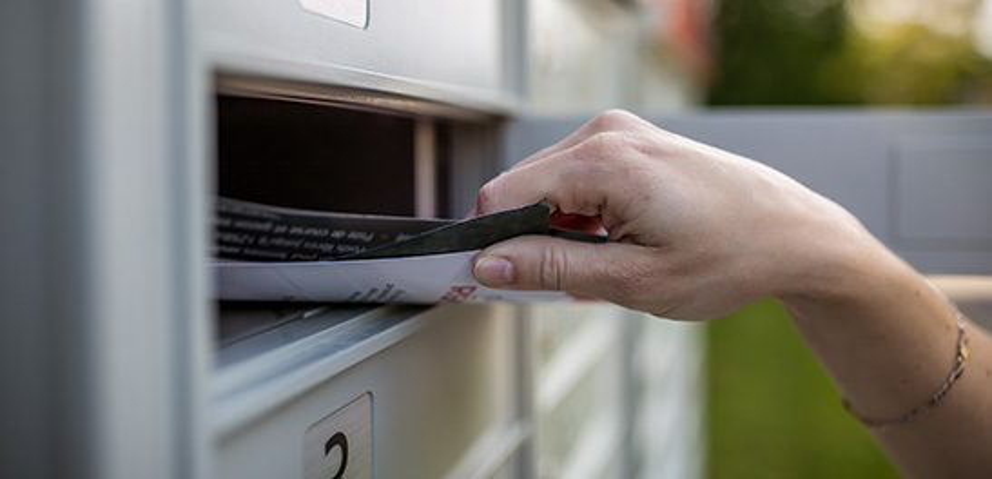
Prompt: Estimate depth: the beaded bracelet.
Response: about 604 mm

